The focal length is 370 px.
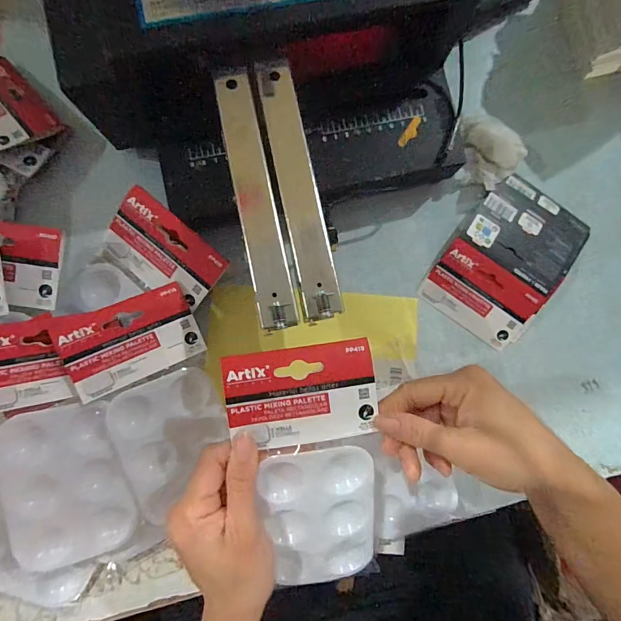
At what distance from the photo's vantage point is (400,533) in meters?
0.331

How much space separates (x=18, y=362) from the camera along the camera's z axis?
0.278 metres

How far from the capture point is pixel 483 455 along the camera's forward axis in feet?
0.735

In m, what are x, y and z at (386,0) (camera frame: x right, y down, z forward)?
(0.054, -0.221, 0.266)

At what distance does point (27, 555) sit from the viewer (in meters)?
0.281

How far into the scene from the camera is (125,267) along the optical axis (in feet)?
1.049

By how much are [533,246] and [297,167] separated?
24.3 centimetres

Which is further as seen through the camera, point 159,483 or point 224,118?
point 159,483

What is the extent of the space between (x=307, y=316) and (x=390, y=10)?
0.233 m

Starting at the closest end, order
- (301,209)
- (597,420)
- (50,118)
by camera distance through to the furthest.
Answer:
1. (301,209)
2. (50,118)
3. (597,420)

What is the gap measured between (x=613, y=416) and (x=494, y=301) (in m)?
0.166

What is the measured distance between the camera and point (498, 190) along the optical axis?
36.4 centimetres

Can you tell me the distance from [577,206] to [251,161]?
33.6 cm

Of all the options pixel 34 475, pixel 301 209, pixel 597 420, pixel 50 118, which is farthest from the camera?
pixel 597 420

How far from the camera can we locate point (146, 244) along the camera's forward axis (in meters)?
0.314

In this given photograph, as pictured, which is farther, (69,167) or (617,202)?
(617,202)

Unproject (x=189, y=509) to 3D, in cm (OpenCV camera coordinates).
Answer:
(-7.2, 11.8, 22.2)

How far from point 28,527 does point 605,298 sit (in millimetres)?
546

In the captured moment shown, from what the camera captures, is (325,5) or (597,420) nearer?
(325,5)

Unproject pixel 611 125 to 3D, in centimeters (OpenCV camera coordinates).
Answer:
(31.2, -19.2, 39.0)

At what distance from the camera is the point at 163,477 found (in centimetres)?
31.2

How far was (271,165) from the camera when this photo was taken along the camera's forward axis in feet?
0.843

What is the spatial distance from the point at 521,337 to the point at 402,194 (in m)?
0.179
